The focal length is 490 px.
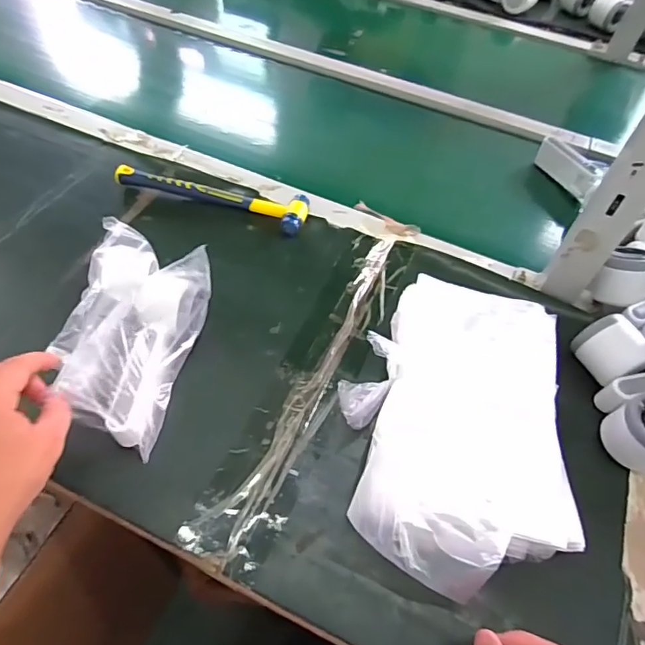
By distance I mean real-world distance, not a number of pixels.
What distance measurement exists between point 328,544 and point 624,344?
33.6 centimetres

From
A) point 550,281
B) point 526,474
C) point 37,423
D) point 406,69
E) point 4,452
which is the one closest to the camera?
point 4,452

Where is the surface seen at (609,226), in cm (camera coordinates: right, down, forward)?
(27.3, -9.1, 47.4)

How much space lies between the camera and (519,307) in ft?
1.615

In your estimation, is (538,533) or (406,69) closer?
(538,533)

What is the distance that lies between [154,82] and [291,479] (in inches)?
73.91

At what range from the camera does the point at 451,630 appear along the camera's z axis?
0.375m

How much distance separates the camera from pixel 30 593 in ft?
1.703

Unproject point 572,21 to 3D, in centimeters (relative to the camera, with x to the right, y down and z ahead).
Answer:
(52.8, -63.5, 105.9)

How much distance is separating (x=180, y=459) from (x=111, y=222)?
0.843ft

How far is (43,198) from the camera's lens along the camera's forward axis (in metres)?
0.610

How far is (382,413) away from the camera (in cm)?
42.4

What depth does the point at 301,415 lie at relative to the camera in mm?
464

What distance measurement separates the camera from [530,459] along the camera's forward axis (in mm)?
423

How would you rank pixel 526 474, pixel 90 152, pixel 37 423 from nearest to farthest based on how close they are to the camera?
pixel 37 423, pixel 526 474, pixel 90 152

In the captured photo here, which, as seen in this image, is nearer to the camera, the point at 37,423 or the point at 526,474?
the point at 37,423

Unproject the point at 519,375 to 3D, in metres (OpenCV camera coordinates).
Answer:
(0.184, 0.049, 0.462)

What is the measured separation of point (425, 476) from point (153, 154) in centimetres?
55.9

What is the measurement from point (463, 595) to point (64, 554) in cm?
43.9

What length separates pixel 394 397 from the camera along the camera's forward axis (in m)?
0.433

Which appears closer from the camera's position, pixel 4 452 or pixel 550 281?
pixel 4 452

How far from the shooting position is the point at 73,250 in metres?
0.588

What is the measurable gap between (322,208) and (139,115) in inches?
64.98
